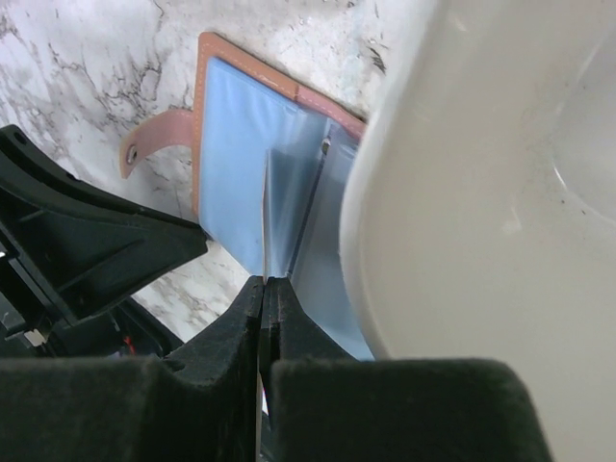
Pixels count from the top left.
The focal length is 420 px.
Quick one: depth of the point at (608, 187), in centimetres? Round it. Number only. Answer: 11
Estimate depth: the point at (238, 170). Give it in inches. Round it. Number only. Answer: 7
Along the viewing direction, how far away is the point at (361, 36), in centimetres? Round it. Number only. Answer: 13
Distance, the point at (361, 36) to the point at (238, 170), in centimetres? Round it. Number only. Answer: 8
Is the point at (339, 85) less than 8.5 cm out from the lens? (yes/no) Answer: No.
